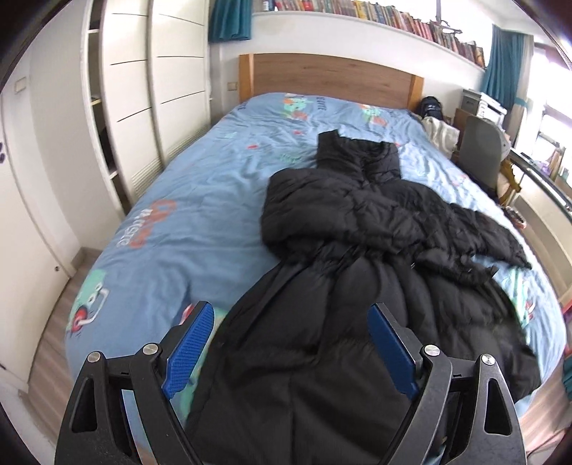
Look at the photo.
> Depth reading at the point at column 381, row 223?
0.376 meters
> Tell which is farther away: the point at column 240, row 59 or the point at column 344, row 351.
The point at column 240, row 59
> what is distance of the point at column 384, row 143 to the camera
0.631 meters
> i need the depth for the point at column 118, row 133
0.679 meters
> The point at column 349, row 118 is further than the point at column 272, row 159 by how much?
0.509 meters
> Could you tell me how far apart the point at column 118, row 133 and the point at column 384, row 143 really are?
1.112 meters
> If you stretched a string from the point at column 349, row 118 straight to the point at column 381, row 223, how long would it be?
1.180 meters
